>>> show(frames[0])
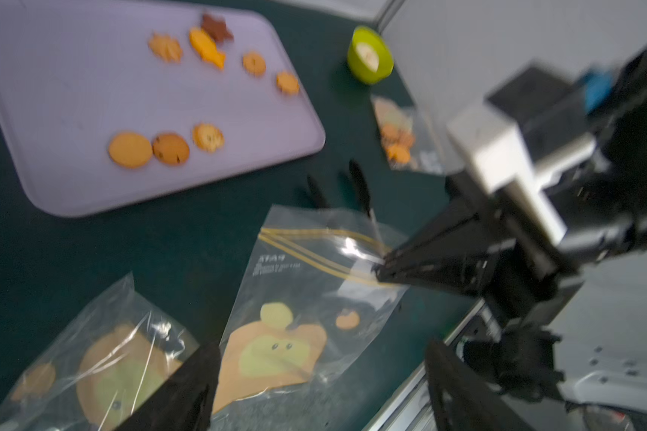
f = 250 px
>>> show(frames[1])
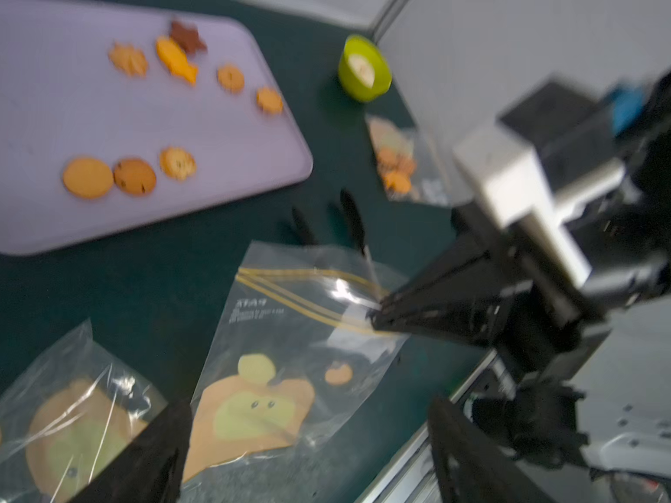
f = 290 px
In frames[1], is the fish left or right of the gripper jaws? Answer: left
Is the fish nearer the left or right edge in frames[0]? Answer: left
